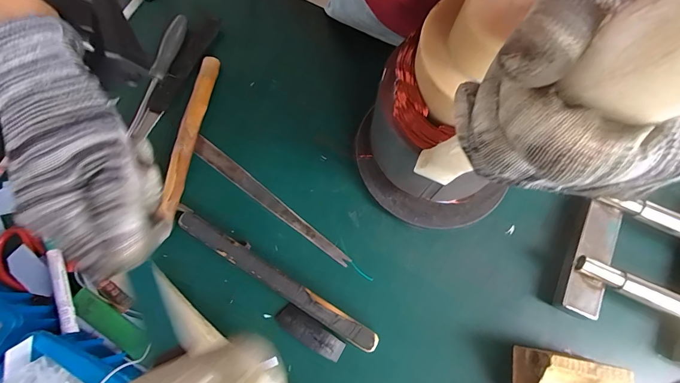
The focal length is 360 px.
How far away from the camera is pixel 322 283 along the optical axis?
1.363 feet

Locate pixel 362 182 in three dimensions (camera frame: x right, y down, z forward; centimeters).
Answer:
(2.9, -1.1, 45.8)

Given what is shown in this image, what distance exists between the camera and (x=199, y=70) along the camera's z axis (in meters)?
0.49

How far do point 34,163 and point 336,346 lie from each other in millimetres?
327

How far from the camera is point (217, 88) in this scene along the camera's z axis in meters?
0.49

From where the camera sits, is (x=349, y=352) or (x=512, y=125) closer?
(x=512, y=125)

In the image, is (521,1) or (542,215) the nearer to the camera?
(521,1)

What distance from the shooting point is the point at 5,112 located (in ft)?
0.58

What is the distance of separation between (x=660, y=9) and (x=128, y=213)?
0.21 metres

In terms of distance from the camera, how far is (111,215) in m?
0.18

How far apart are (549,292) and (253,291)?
34.8 centimetres

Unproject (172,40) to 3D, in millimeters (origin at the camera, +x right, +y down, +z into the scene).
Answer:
(-227, -204, 487)

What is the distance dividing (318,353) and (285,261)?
10.9cm

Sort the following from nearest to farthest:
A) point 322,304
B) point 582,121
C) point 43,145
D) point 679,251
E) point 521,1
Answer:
point 582,121
point 43,145
point 521,1
point 322,304
point 679,251

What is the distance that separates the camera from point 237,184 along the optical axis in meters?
0.45

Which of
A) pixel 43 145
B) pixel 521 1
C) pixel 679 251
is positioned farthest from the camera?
pixel 679 251

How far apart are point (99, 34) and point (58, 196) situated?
0.11 metres

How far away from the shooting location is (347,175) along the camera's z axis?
1.524 ft

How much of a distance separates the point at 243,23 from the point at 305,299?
16.06 inches

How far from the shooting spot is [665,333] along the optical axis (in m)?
0.41

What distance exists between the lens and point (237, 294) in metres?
0.42

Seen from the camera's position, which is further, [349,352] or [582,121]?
[349,352]

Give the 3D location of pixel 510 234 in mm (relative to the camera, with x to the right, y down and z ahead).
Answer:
(212, 53, 445)
